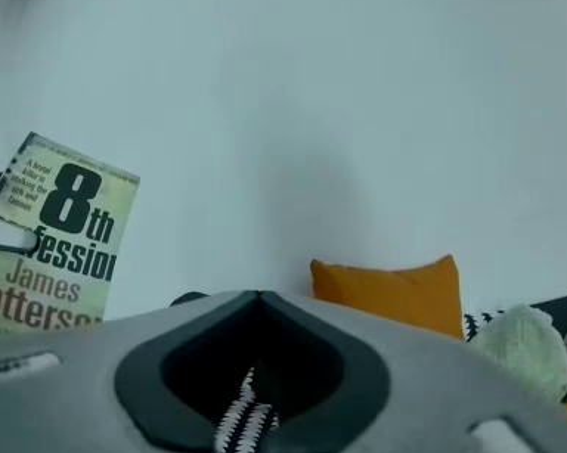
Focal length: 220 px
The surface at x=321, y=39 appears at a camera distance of 40.6 cm.
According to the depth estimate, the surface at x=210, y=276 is 62.8 cm from the camera.
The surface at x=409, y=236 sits 49.6 cm from the camera.
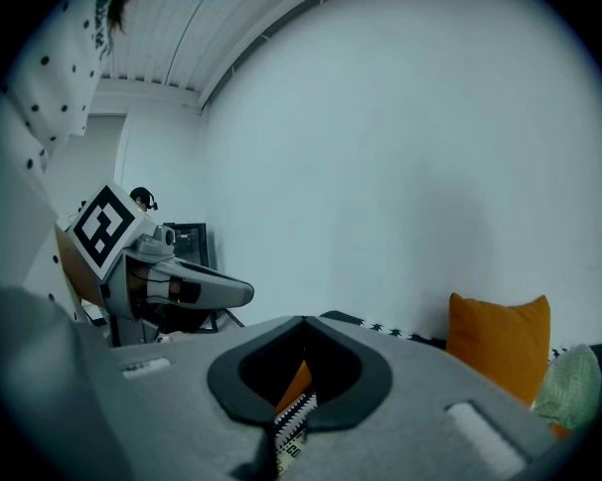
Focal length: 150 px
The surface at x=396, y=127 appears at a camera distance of 34.2 cm.
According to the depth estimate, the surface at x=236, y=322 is 114.7 cm from the camera.
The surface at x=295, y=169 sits 61.7 cm from the camera.
